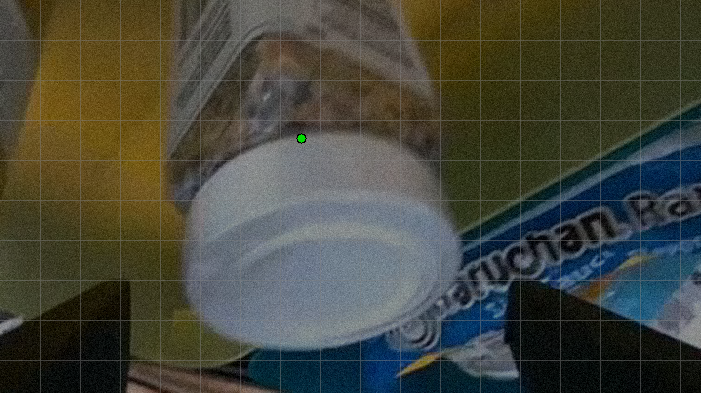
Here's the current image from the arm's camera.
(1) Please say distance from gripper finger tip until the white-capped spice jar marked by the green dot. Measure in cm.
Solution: ~3.1 cm.
